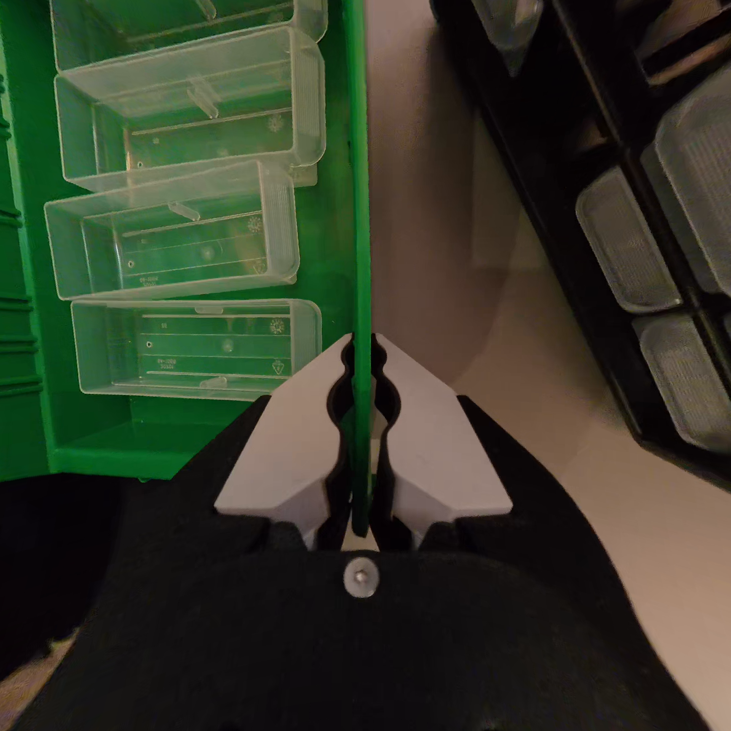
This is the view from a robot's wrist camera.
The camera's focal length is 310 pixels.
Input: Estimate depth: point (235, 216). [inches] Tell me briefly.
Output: From where the picture was taken, point (235, 216) is about 7.2 inches away.
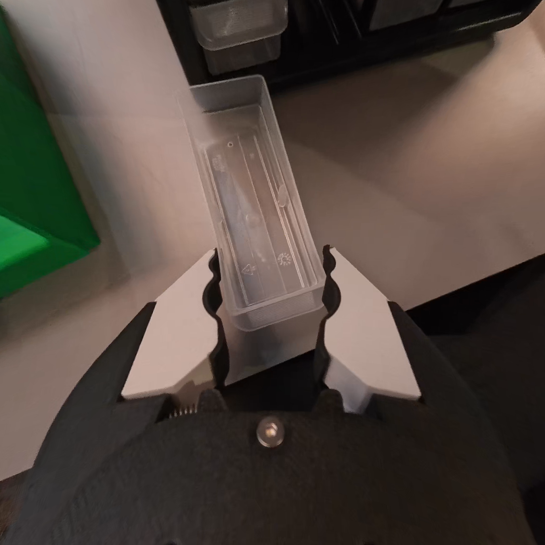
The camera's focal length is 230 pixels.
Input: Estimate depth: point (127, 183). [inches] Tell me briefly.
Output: From where the picture was taken, point (127, 183) is about 7.0 inches away.
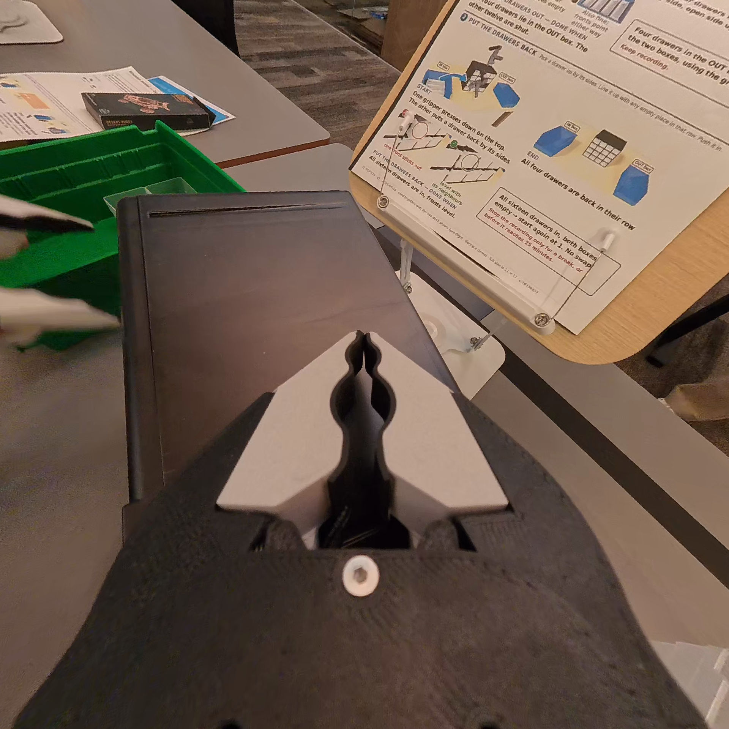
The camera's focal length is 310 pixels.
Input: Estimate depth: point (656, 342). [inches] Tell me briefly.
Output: From where the picture was taken, point (656, 342) is about 62.2 inches away.
